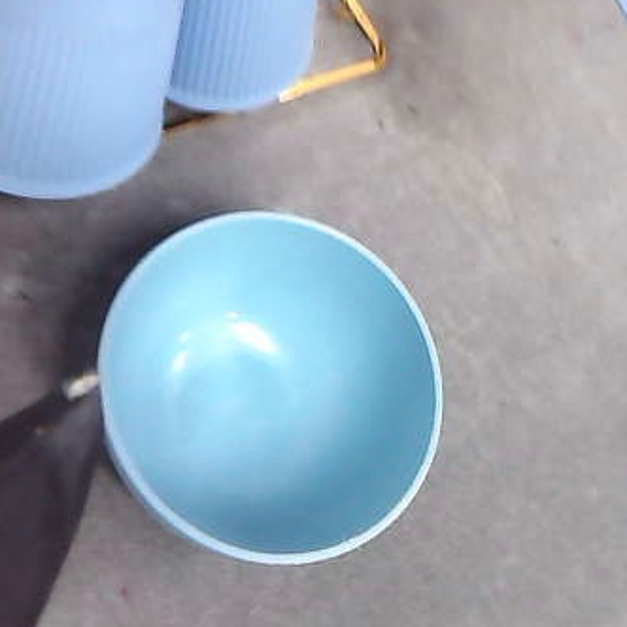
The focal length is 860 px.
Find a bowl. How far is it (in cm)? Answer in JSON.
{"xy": [269, 384], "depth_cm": 33.5}
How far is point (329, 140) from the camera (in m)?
0.423
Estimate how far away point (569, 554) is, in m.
0.370
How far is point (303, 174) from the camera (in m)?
0.405
